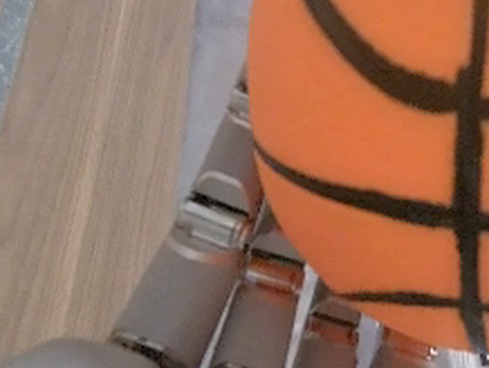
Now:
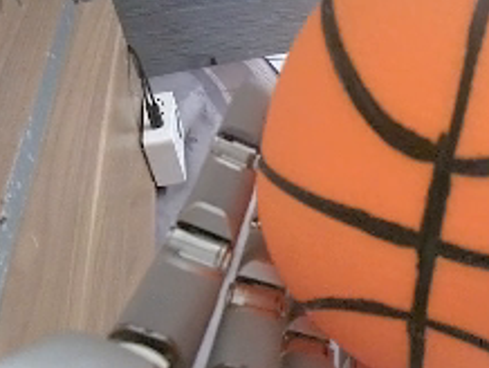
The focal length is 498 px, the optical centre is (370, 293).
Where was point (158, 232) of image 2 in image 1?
[199, 6]
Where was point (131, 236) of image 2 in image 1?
[170, 3]
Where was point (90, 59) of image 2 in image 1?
out of view
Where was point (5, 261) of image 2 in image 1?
out of view
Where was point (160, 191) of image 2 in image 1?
out of view
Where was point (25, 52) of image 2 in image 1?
out of view
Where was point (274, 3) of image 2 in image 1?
out of view
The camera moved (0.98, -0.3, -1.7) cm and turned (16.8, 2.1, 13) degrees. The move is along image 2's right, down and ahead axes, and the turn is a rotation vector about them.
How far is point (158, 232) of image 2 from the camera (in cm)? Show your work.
Match in image 1: (199, 6)
Lens distortion: small, but non-square pixels can throw off triangulation
Estimated depth ≈ 69.8 cm
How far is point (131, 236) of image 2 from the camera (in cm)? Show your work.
Match in image 1: (170, 3)
Lens distortion: small, but non-square pixels can throw off triangulation
Estimated depth ≈ 56.9 cm
